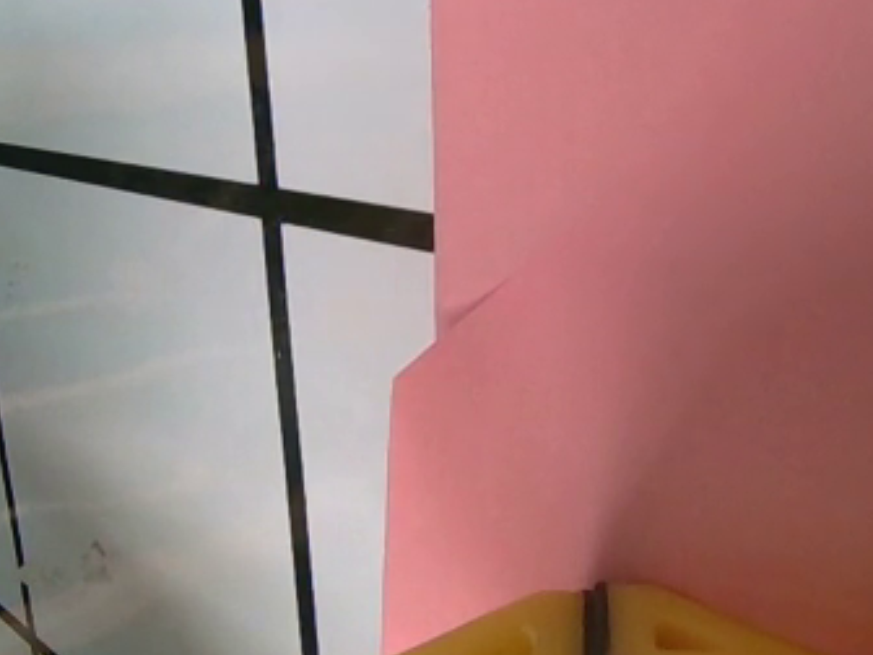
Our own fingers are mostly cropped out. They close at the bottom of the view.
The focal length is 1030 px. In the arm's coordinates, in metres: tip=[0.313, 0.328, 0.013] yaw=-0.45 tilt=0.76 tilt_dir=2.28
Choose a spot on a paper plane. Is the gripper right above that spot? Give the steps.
Paper plane: at (840, 154)
Spot straight below the gripper: (618, 634)
Gap right in the image ~ 0.023 m
Gap up in the image ~ 0.045 m
Image right, in the arm's axes = (cos(yaw), sin(yaw)) = (cos(-0.45), sin(-0.45)) = (0.900, -0.435)
Image up, in the arm's axes = (-sin(yaw), cos(yaw)) = (0.435, 0.900)
Move = gap right * image right + gap up * image up = 0.023 * (0.900, -0.435) + 0.045 * (0.435, 0.900) = (0.040, 0.030) m
Target = tip + move = (0.313, 0.328) + (0.040, 0.030) = (0.353, 0.358) m
Distance to move = sqrt(0.040**2 + 0.030**2) = 0.050 m
Lined up (within 0.02 m)? 0.050 >= 0.02, so no
